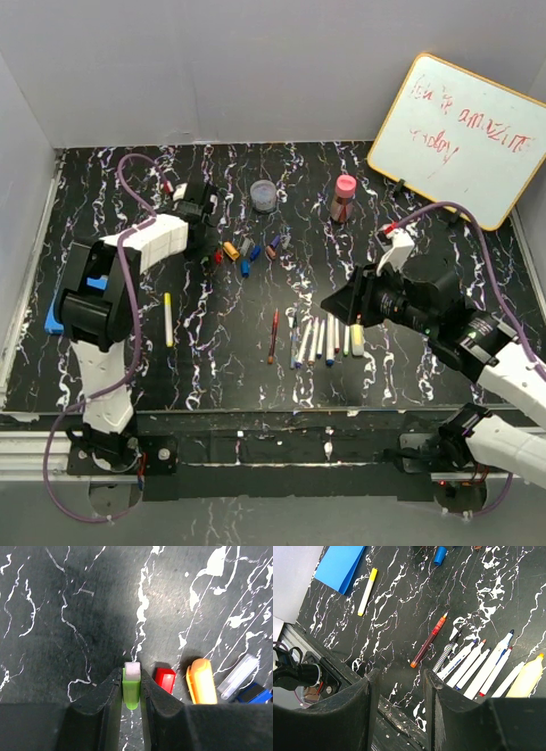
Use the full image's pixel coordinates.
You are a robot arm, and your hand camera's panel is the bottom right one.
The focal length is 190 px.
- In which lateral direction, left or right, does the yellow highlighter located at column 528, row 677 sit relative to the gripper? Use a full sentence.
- Aligning the TCP with the yellow highlighter located at column 528, row 677 requires a shift to the right.
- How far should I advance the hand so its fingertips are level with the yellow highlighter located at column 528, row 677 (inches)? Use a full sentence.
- Projected onto the approach axis, the distance from the fingertips to the yellow highlighter located at column 528, row 677 comes to 1.9 inches.
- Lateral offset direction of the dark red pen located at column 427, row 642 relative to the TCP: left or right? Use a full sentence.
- With respect to the fingers, the dark red pen located at column 427, row 642 is located on the right.
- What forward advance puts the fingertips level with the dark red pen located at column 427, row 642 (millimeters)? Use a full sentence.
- The forward distance from the fingertips along the gripper's axis to the dark red pen located at column 427, row 642 is 153 millimeters.
